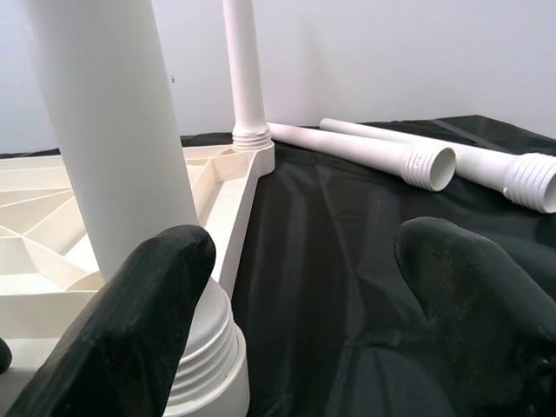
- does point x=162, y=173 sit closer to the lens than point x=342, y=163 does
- yes
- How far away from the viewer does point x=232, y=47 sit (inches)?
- About 14.9 in.
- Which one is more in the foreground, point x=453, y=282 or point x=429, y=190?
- Point x=453, y=282 is the nearer one.
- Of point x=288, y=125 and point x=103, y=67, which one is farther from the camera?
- Point x=288, y=125 is the farther one.
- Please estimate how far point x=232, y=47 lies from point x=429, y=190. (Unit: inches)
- Estimated: 10.1 in.
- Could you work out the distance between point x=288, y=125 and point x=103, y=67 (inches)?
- Close to 17.9 in.
